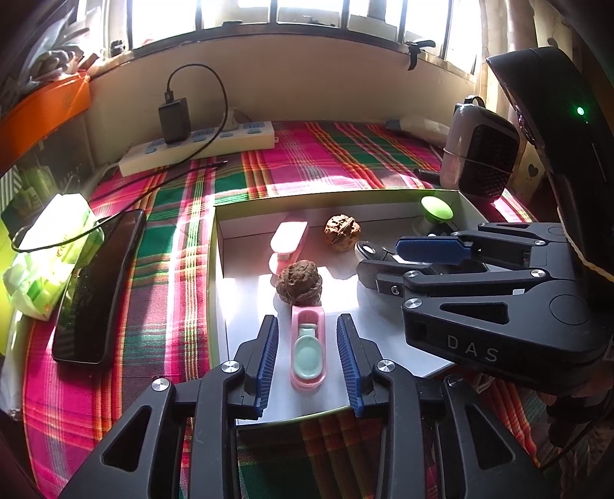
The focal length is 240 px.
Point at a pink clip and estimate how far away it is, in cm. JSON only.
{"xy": [288, 240], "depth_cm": 15.7}
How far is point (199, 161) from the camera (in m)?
0.292
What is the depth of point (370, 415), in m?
0.063
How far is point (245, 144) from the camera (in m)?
0.303
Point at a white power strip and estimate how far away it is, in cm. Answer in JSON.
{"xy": [256, 136], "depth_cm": 30.0}
